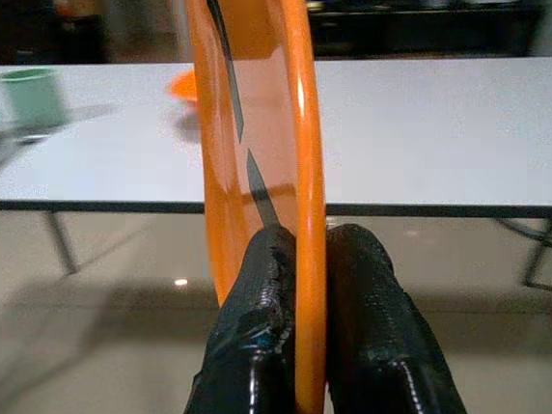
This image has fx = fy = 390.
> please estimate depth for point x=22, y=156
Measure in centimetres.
Looks like 51.3 cm.
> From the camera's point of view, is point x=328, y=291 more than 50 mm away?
yes
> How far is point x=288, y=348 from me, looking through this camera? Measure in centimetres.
That's 6.0 cm.
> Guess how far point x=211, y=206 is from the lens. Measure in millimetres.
Point x=211, y=206 sits about 211 mm away.
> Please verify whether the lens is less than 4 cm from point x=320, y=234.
no
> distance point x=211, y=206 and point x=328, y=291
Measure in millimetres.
Around 148 mm.
